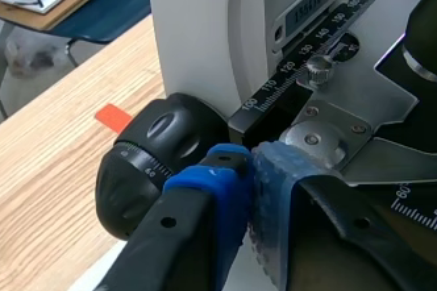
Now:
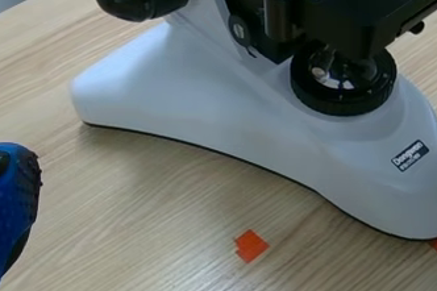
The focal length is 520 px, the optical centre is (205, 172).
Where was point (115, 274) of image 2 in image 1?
out of view
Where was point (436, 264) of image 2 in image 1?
out of view
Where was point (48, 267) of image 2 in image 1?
out of view
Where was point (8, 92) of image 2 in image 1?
out of view
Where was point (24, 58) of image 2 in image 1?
out of view
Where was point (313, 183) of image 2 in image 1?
out of view
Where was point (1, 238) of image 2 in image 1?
on the gripper
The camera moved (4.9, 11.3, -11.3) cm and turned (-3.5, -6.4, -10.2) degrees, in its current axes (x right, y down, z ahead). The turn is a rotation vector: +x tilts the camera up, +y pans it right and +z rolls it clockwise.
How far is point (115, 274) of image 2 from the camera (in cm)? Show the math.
Match in image 1: out of view, so can't triangulate
Estimated depth ≈ 34.9 cm
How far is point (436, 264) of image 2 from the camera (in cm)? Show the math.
Match in image 1: out of view, so can't triangulate
Estimated depth ≈ 32.5 cm
